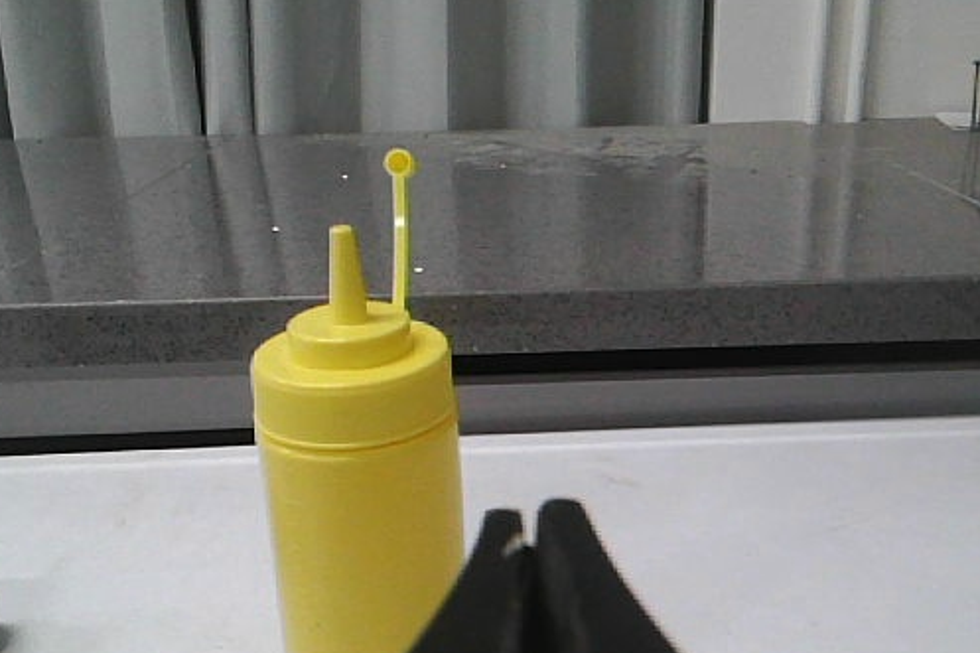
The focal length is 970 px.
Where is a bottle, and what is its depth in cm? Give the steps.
Position in the image: (357, 535)
Endpoints: (261, 465), (455, 440)
Size in the image = √((455 - 261)² + (465 - 440)²) = 196 px
True size ≈ 5.9 cm
Depth = focal length × true size / size in the image = 970 × 5.9 / 196 = 29.2 cm
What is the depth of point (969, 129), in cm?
109.6
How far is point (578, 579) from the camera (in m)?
0.09
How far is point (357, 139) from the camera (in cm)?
111.7
